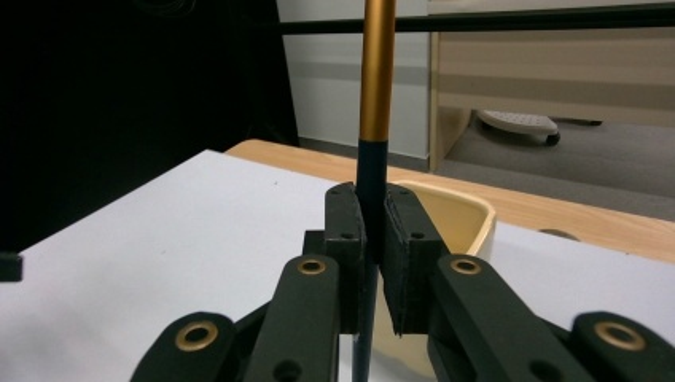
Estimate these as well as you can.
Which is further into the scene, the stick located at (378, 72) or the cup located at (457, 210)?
The cup, I'd say.

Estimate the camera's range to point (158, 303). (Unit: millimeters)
I'd estimate 328 mm.

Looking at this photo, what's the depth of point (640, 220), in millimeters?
The depth is 365 mm.

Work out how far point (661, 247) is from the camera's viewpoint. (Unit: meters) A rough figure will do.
Looks like 0.33 m.

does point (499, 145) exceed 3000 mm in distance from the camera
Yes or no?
No.

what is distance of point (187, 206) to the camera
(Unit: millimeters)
Roughly 470 mm from the viewpoint.

